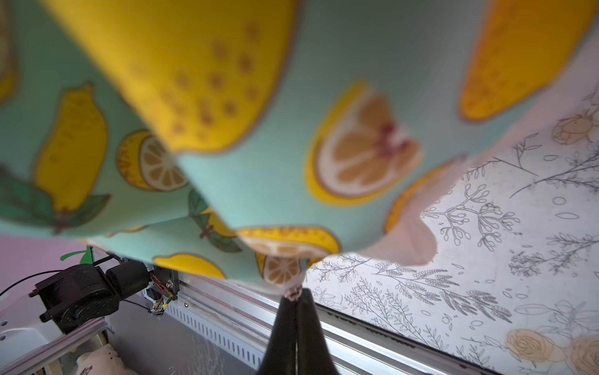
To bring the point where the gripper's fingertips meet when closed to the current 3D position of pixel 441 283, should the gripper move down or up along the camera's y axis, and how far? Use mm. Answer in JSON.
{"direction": "down", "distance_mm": 37}

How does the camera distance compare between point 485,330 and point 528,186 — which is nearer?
point 528,186

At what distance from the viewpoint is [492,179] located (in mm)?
171

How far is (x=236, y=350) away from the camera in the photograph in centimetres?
35.7

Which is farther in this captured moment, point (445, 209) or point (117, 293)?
point (117, 293)

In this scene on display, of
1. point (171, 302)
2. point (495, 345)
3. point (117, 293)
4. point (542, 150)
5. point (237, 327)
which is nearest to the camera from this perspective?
point (542, 150)

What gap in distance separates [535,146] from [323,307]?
249 mm

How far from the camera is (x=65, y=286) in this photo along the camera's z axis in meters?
0.346

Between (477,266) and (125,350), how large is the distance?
0.850 meters

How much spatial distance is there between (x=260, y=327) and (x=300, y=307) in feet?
0.968

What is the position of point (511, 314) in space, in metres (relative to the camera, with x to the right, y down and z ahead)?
(0.182, 0.102, 0.177)

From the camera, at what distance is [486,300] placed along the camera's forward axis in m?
0.184

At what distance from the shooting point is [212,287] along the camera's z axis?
360 mm

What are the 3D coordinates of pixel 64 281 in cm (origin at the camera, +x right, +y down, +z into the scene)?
(-38.9, 15.0, 35.1)

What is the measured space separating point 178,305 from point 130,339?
304 mm

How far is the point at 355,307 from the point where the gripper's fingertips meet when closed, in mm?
183

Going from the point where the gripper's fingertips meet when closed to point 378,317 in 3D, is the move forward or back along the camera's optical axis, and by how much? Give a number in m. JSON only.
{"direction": "forward", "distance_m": 0.136}

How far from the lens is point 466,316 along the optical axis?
192mm

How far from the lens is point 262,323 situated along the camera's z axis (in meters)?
0.320

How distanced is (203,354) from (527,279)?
1.626ft

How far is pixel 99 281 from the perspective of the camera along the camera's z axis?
0.370 meters

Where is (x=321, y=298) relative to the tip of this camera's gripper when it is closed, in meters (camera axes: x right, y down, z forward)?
(0.032, 0.082, 0.168)

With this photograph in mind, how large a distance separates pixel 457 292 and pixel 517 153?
122 millimetres

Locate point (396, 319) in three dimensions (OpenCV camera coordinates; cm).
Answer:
(10.7, 13.3, 22.3)

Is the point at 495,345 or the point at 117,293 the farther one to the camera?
the point at 117,293

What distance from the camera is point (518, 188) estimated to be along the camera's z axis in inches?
6.47

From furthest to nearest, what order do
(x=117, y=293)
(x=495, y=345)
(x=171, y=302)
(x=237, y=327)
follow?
(x=171, y=302) → (x=117, y=293) → (x=237, y=327) → (x=495, y=345)
